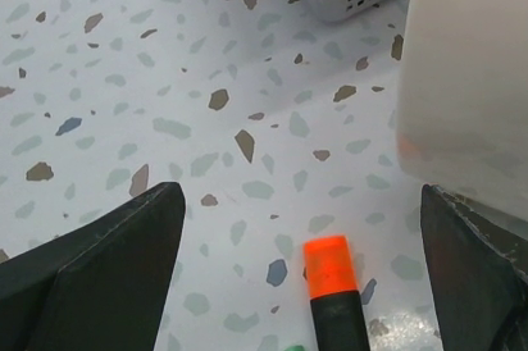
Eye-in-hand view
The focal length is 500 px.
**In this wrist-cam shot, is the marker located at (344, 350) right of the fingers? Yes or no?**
yes

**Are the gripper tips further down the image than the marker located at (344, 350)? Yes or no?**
no

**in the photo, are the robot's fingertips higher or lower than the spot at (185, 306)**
higher

